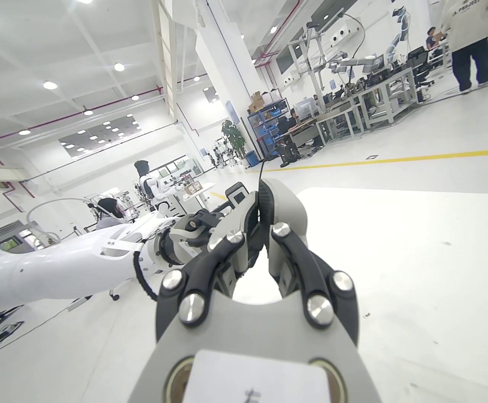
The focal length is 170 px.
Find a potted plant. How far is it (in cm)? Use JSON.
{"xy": [232, 137], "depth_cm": 539.6}
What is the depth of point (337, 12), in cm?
408.9
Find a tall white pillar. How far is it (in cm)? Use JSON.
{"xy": [221, 76], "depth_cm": 413.7}
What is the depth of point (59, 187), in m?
4.950
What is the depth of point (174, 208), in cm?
332.0
